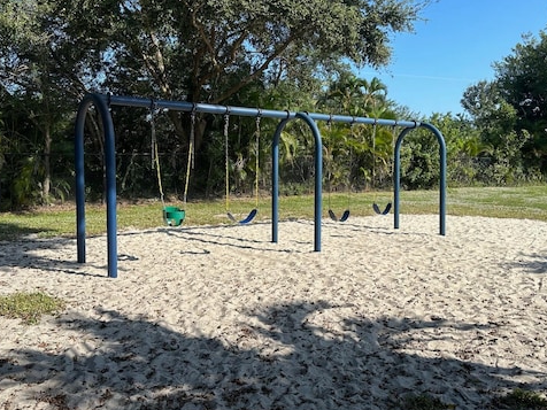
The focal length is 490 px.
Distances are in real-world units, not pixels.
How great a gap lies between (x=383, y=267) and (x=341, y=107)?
555 inches

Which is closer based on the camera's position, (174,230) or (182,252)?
(182,252)

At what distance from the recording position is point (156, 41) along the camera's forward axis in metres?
15.1

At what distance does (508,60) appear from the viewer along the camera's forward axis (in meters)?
30.7

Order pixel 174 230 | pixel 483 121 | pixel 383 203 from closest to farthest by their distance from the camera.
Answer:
pixel 174 230, pixel 383 203, pixel 483 121

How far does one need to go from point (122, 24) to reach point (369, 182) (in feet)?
38.8

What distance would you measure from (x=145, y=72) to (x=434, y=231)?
1070 cm

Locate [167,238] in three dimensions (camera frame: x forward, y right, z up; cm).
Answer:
(875, -190, -59)

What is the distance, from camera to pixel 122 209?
13961 millimetres

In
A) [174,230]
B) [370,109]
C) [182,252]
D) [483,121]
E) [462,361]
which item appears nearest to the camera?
[462,361]

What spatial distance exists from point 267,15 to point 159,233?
248 inches

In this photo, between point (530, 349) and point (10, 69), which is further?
point (10, 69)

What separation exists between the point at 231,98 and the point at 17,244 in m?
10.0

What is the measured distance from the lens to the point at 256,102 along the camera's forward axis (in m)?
16.2

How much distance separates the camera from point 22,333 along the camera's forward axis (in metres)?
4.05

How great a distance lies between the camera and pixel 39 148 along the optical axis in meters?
13.9

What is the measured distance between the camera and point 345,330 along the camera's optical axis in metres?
4.15

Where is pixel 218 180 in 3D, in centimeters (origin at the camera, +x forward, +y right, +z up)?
(1665, -186, 83)

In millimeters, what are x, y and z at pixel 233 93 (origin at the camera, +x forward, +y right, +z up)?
(16281, -1332, 3754)

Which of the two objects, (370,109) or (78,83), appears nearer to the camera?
(78,83)

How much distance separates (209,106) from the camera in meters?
7.34

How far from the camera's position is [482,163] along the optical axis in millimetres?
25481

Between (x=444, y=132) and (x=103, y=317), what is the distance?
2170 cm
